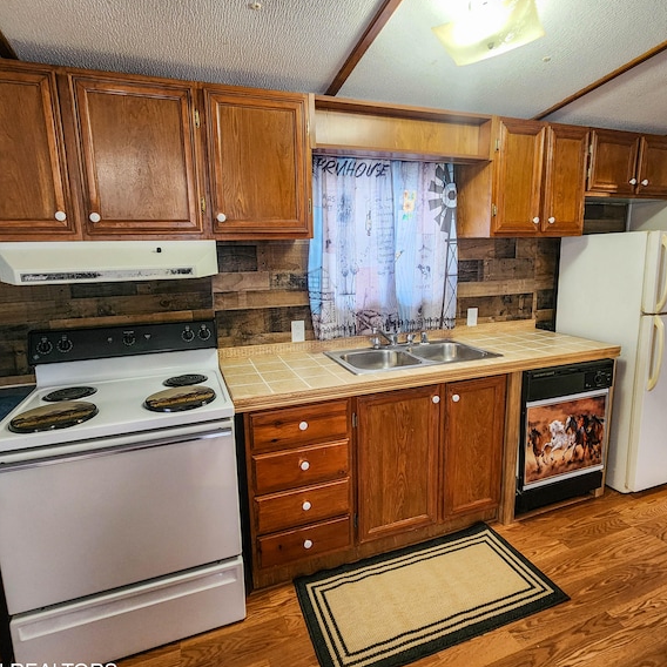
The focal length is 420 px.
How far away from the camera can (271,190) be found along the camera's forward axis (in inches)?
75.0

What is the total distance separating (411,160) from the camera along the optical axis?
2353mm

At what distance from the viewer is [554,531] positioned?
2.31m

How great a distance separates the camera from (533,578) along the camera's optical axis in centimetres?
198

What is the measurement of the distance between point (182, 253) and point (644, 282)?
8.17ft

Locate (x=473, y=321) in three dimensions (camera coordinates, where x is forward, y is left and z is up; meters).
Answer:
(2.84, -0.96, 0.08)

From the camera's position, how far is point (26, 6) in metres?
1.39

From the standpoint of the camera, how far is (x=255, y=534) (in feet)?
6.08

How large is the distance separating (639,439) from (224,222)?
2.65m

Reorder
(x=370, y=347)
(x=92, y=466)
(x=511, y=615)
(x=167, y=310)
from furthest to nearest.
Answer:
(x=370, y=347), (x=167, y=310), (x=511, y=615), (x=92, y=466)

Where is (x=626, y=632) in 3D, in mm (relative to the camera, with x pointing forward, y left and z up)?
(1689, -1182, -1205)

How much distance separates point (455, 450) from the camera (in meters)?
2.18

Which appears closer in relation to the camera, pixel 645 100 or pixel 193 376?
pixel 193 376

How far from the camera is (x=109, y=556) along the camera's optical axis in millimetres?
1545

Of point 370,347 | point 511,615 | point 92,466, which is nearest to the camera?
point 92,466

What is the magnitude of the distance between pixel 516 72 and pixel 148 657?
3036 millimetres

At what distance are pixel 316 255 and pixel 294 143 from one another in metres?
0.60

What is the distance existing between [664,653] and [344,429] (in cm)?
147

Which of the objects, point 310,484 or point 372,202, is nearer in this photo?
point 310,484

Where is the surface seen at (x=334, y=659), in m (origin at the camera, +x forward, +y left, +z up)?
(1.61, 0.00, -1.25)

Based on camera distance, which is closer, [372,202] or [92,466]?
[92,466]

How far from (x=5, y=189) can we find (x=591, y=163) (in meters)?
3.04

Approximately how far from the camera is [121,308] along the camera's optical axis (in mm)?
2071
